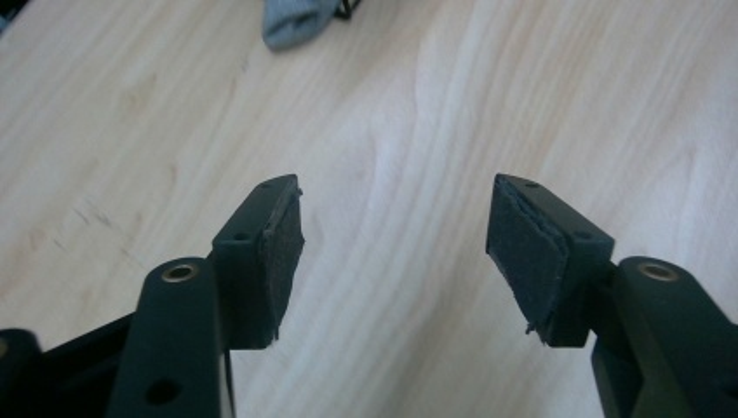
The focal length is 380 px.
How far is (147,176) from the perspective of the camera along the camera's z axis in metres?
0.223

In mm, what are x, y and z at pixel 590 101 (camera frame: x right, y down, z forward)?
(102, -49, 172)

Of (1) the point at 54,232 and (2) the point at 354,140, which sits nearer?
(2) the point at 354,140

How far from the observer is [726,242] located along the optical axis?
0.465 feet

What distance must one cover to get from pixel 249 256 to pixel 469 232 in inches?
4.45

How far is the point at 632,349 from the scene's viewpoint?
0.063 metres

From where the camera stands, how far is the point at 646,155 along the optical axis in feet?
0.520

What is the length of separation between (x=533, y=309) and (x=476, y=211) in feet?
0.272

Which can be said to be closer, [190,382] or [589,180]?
[190,382]

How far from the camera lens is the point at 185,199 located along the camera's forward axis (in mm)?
210

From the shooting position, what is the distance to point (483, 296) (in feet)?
0.510

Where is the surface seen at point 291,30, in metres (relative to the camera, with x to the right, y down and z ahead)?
(-0.046, -0.107, 0.225)

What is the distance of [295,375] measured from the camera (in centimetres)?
16.3

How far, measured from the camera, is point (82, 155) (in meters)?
0.244

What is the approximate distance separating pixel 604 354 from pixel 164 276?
0.282ft

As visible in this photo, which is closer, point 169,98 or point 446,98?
point 446,98

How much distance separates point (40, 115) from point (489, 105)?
1.016 ft
